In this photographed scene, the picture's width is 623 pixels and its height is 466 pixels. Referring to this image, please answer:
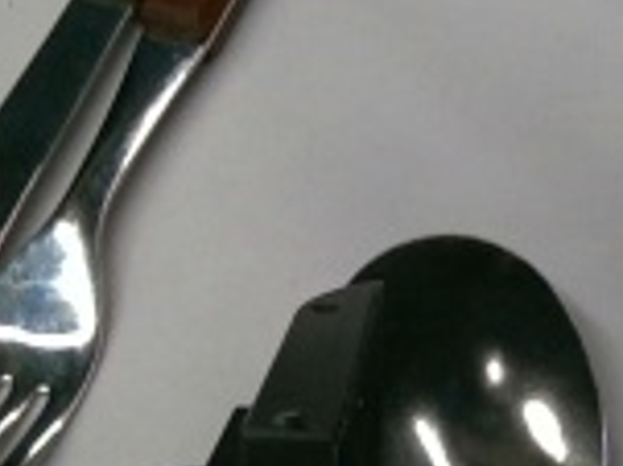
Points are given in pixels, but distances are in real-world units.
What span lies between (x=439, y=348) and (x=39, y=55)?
0.097 meters

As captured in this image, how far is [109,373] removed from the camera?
138 millimetres

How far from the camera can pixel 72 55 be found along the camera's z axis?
16.5cm

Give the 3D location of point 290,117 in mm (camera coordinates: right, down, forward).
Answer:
(-3, -19, 156)

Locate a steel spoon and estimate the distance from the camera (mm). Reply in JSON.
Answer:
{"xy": [488, 414], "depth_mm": 100}

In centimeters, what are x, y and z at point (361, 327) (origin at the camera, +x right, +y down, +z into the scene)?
(0.5, 1.0, 8.9)

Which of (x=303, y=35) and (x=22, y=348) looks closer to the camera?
(x=22, y=348)

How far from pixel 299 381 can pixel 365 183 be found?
0.070 metres

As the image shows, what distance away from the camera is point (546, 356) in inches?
4.09

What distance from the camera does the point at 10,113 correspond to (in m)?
0.162

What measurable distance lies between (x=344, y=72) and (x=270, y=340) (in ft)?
0.168

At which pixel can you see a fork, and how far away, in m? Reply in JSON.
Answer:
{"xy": [43, 336], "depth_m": 0.142}

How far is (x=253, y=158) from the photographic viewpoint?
153 mm

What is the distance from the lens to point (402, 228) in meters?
0.140

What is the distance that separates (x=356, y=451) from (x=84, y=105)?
102 millimetres

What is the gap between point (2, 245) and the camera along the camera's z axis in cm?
15.0

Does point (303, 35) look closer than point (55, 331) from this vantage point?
No

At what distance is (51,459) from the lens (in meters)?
0.133
